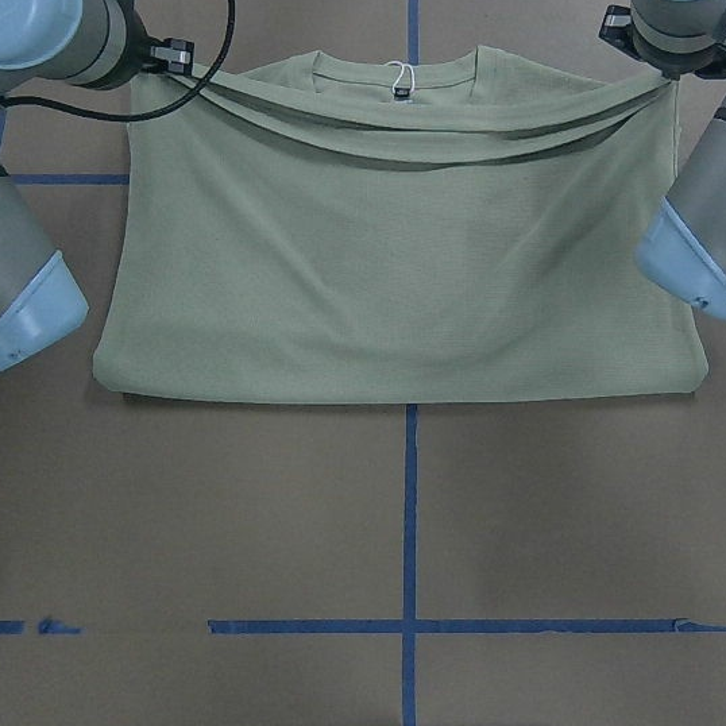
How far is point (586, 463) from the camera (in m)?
0.806
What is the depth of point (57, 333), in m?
0.577
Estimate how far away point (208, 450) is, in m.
0.807
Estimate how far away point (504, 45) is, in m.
0.950
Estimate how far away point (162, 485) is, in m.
0.795
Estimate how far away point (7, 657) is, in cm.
74.4
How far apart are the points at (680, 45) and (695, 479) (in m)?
0.364
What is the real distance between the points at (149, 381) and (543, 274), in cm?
35.7
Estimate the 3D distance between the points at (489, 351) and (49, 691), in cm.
44.4
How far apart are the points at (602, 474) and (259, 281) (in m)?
0.340
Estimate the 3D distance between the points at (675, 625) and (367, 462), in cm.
28.3
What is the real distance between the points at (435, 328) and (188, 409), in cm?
22.6
